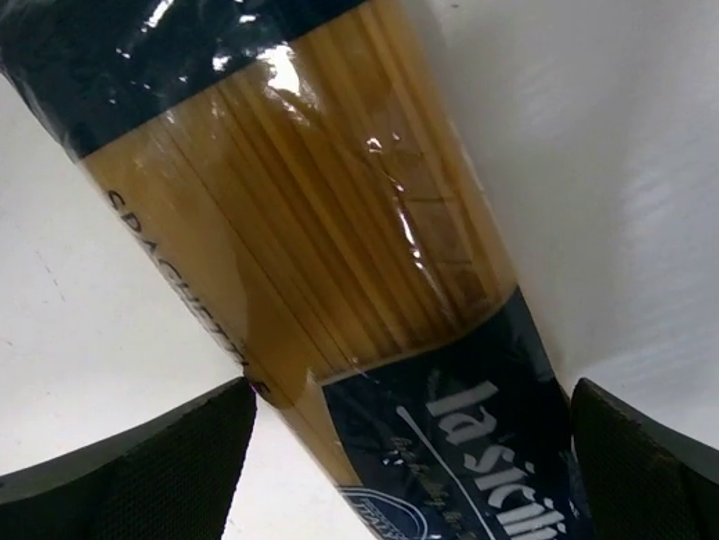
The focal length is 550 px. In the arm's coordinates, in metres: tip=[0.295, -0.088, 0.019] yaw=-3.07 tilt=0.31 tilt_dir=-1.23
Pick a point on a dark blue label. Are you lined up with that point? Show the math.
Dark blue label: pixel (454, 432)
Where the gripper would land: (409, 384)
Gap right in the picture ≈ 0.013 m
Gap up in the picture ≈ 0.002 m
Picture right, in the arm's axes = (cos(yaw), sin(yaw)) = (cos(-3.07), sin(-3.07)) = (-0.997, -0.072)
Picture up, in the arm's axes = (-sin(yaw), cos(yaw)) = (0.072, -0.997)
Move = gap right × picture right + gap up × picture up = 0.013 × (-0.997, -0.072) + 0.002 × (0.072, -0.997) = (-0.013, -0.003) m
Goal = tip + move = (0.295, -0.088) + (-0.013, -0.003) = (0.282, -0.091) m
Distance to move = √((-0.013)² + (-0.003)²) = 0.013 m
Lined up (within 0.02 m)? 0.013 < 0.02, so yes
